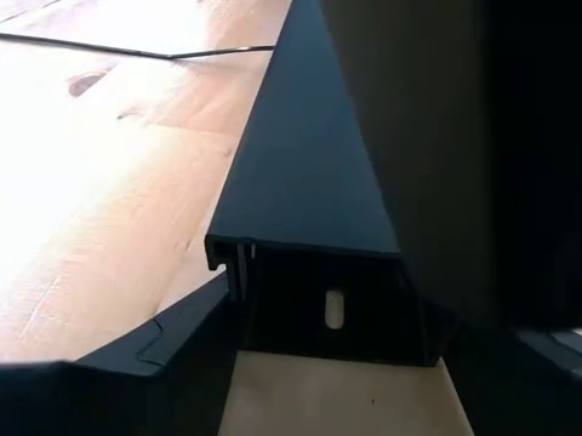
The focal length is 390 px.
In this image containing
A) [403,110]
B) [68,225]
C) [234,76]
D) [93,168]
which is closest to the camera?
[403,110]

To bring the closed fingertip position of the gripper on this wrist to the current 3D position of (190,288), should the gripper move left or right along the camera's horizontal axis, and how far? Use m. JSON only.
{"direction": "left", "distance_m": 0.043}

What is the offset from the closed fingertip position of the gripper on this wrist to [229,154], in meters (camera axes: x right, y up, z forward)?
(-0.040, 0.047, 0.057)

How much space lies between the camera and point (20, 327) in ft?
0.346

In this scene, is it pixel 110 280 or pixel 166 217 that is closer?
pixel 110 280

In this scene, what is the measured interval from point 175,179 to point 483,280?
5.05 inches

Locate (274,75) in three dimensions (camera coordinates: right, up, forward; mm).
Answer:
(-5, 43, 118)

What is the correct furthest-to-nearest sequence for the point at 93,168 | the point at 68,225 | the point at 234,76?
the point at 234,76 > the point at 93,168 > the point at 68,225

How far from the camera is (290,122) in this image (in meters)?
0.101

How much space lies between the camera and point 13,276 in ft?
0.386

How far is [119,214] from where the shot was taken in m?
0.138

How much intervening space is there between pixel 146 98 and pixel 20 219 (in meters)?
0.090

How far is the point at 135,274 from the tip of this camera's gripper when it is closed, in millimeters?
62

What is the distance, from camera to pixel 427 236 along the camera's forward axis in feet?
0.175

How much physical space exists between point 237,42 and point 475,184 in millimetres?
248

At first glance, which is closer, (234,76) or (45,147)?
(45,147)

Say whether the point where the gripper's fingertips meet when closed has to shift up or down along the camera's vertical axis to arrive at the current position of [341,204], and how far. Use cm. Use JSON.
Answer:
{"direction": "up", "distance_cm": 2.3}

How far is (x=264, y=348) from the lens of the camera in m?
0.102

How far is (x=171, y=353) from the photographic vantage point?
61 millimetres

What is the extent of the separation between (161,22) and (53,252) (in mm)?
216

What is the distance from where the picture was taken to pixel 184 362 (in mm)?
64

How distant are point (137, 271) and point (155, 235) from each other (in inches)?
0.60

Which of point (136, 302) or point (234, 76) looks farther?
point (234, 76)

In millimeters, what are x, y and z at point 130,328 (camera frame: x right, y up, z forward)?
(-43, -30, 106)

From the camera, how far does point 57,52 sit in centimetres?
23.9

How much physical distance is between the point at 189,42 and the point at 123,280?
19.0 centimetres

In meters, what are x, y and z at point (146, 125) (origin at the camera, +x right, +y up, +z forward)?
(-0.066, 0.042, 0.181)
